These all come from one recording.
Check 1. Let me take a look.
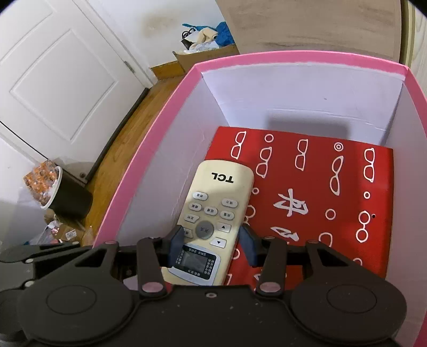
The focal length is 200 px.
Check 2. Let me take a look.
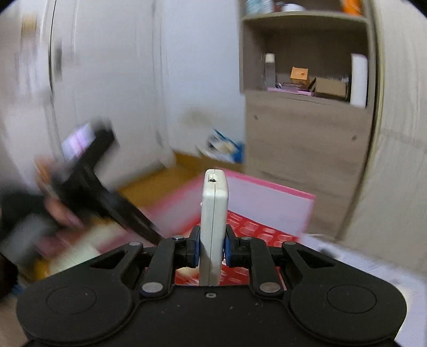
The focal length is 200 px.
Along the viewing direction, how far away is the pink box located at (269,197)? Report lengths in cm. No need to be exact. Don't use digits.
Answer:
thirty-five centimetres
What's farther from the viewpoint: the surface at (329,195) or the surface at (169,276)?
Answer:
the surface at (329,195)
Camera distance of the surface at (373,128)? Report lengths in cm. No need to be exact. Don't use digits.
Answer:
forty-one centimetres
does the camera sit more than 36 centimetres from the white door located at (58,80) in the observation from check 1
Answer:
yes
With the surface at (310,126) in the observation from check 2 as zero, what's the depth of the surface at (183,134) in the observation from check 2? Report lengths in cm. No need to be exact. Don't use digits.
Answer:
ninety-two centimetres
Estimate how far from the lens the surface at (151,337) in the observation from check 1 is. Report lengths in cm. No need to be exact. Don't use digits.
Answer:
four centimetres
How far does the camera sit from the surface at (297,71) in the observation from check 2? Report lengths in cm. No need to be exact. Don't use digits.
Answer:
sixty-one centimetres
